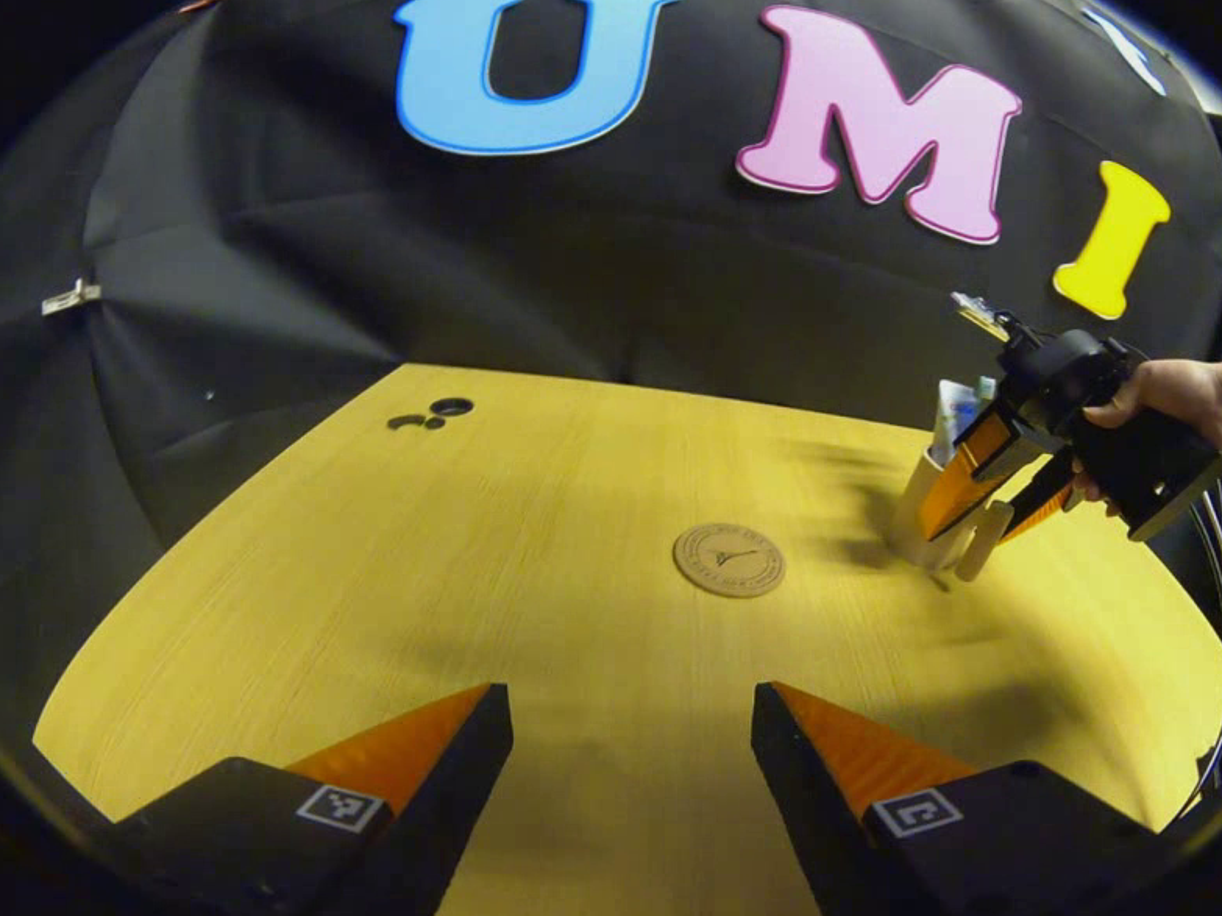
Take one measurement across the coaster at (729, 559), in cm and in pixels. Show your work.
True span: about 8.7 cm
Opposite edges: (673, 550), (784, 569)
Apparent span = sqrt((784 - 673)^2 + (569 - 550)^2) = 113 px
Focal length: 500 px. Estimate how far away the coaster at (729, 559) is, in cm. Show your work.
Depth = focal length * true span / apparent span = 500 * 8.7 / 113 = 38.5 cm
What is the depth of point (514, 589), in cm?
31.5
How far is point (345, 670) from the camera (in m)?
0.231
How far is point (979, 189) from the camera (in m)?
0.426
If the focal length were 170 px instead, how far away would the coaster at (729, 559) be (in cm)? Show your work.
Depth = focal length * true span / apparent span = 170 * 8.7 / 113 = 13.1 cm
